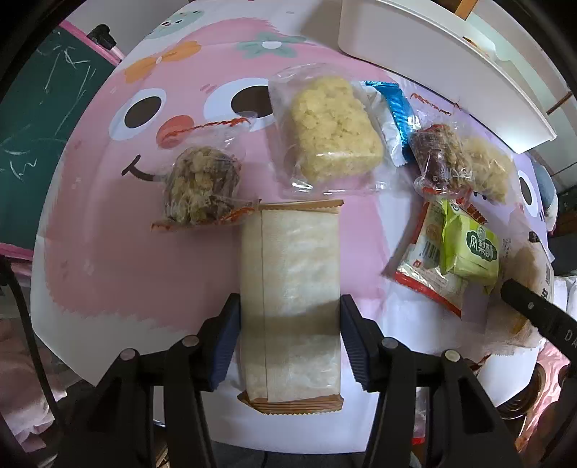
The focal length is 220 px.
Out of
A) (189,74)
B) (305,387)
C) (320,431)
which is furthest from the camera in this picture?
(189,74)

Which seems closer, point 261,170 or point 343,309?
point 343,309

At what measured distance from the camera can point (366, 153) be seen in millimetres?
114

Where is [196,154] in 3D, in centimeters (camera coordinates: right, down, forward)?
(-5.0, -4.9, 10.8)

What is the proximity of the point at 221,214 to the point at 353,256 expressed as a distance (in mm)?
80

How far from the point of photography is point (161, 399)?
0.360ft

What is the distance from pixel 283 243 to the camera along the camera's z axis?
0.112m

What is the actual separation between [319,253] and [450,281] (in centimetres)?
9.3

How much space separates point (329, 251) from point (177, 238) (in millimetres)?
93

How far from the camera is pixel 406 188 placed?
14.1 centimetres

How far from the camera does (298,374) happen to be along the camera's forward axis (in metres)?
0.093

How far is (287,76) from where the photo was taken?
5.14 inches

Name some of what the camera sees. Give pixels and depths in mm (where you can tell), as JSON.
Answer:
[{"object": "white bin", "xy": [433, 61]}, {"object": "round flaky dark snack", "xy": [202, 184], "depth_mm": 105}, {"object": "rice crisp pack", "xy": [332, 133], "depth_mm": 111}, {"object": "blue wrapper", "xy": [397, 108], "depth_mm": 125}, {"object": "pink cartoon mat", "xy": [108, 259], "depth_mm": 126}, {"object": "long pale wafer pack", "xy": [292, 274], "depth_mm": 109}]

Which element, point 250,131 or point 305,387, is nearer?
point 305,387

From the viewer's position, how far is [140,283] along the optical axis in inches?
4.90

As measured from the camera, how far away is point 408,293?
12.9 cm

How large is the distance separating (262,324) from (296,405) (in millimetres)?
46

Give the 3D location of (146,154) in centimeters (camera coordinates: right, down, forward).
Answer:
(-11.2, -7.1, 14.0)
